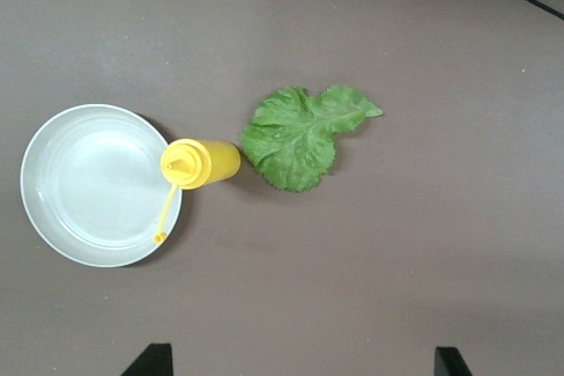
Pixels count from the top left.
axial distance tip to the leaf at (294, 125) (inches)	15.2
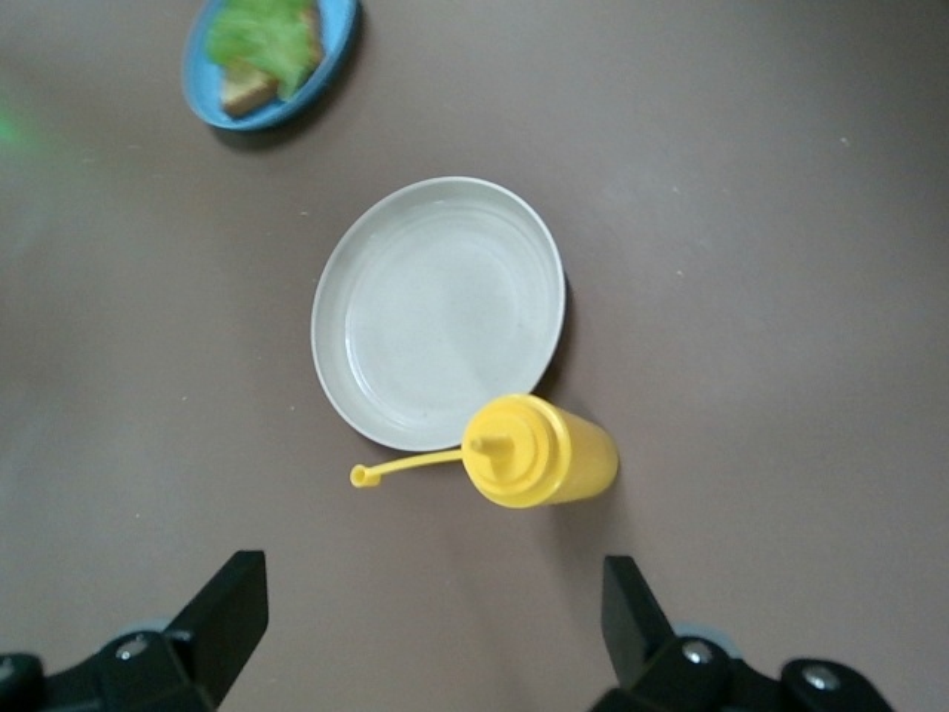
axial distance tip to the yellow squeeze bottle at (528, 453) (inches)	2.6
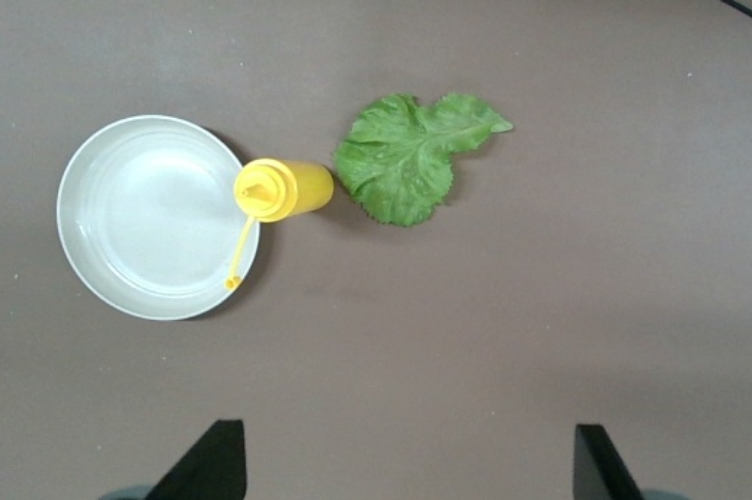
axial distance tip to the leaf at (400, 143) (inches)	15.2
